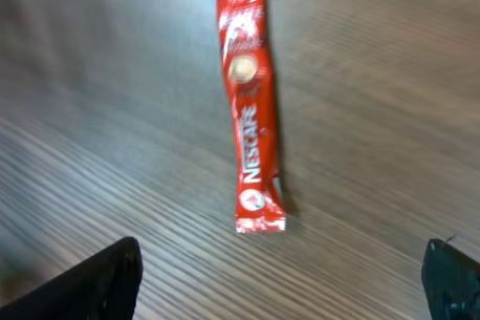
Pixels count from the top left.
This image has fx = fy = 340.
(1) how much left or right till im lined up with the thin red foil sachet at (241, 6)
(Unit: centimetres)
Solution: 2.7 centimetres left.
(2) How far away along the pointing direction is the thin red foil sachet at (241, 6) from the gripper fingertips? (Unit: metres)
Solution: 0.158 metres.
